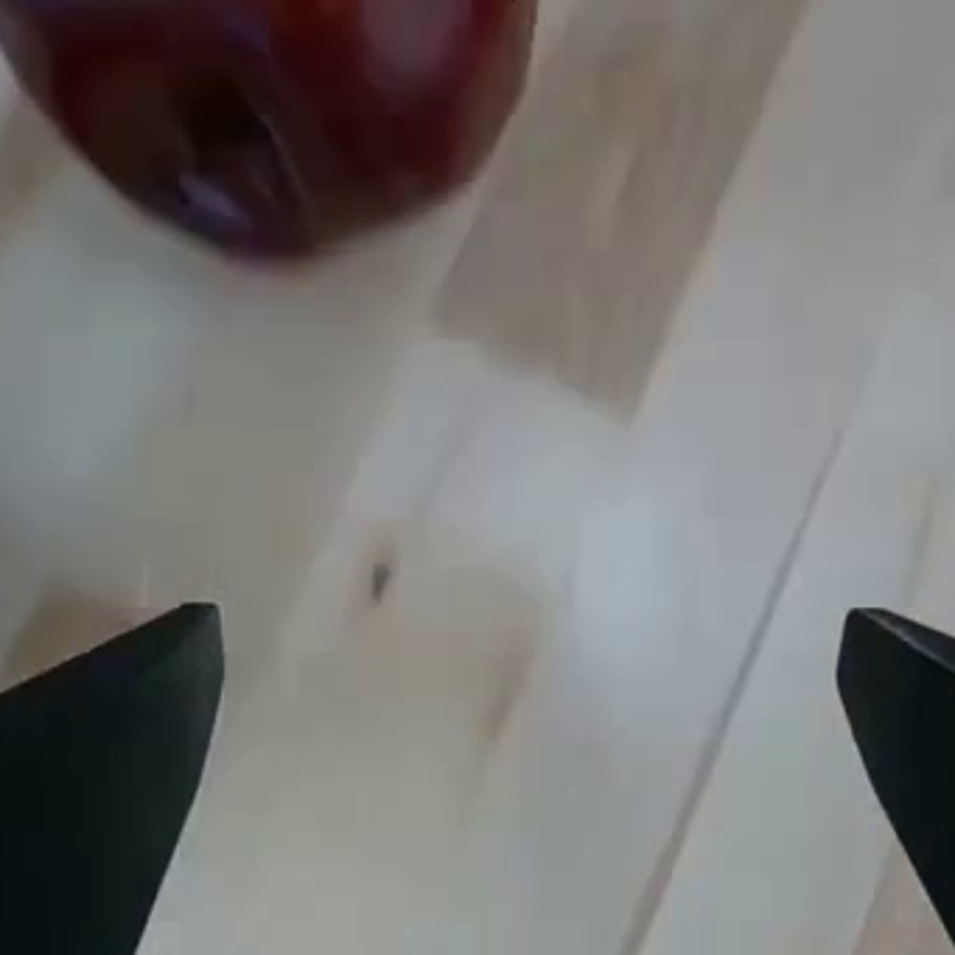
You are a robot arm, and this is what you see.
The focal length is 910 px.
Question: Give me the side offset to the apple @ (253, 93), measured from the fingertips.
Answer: 3.6 cm left

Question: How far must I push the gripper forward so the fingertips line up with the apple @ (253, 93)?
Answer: ~3.1 cm

